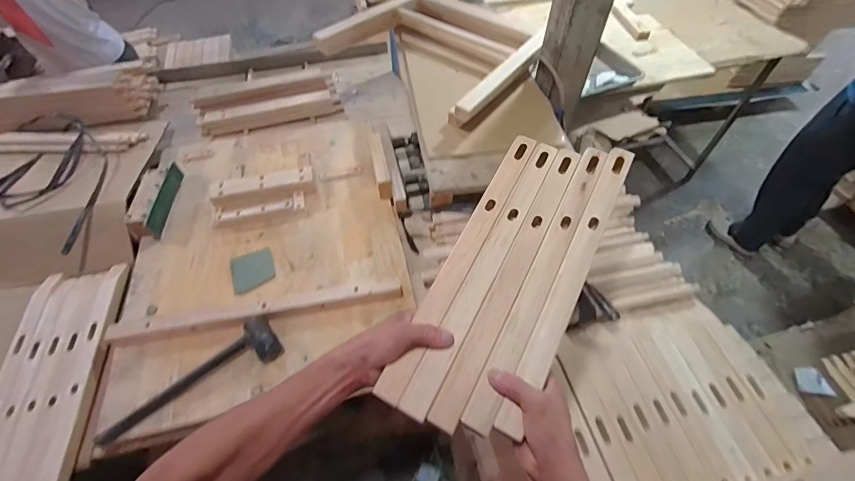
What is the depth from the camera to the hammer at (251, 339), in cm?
71.5
